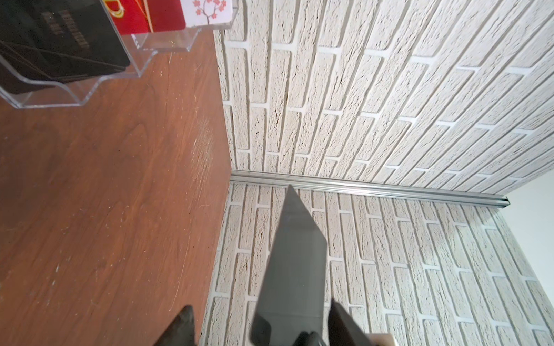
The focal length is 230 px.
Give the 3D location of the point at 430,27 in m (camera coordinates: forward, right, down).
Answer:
(0.452, 0.278, -0.248)

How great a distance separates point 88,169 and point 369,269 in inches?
28.49

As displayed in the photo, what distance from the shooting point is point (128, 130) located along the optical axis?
0.20 meters

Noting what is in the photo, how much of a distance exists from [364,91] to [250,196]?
0.45m

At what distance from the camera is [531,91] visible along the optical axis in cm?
53.6

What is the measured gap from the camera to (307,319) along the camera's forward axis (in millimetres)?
107

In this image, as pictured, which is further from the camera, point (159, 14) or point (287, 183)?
point (287, 183)

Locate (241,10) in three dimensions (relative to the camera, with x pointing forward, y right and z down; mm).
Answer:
(434, -66, -278)

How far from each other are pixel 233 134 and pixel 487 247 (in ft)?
2.85

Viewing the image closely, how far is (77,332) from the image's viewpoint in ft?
0.51

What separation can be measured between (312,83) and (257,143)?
9.51 inches

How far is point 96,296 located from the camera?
17.3 cm

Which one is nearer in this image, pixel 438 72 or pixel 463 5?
pixel 463 5

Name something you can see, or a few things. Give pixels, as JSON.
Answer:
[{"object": "dark credit card", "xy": [292, 271]}]

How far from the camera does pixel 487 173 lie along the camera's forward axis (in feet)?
2.51

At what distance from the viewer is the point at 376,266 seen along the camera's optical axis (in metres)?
0.70

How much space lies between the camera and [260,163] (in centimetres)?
78.7

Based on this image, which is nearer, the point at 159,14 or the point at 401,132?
the point at 159,14
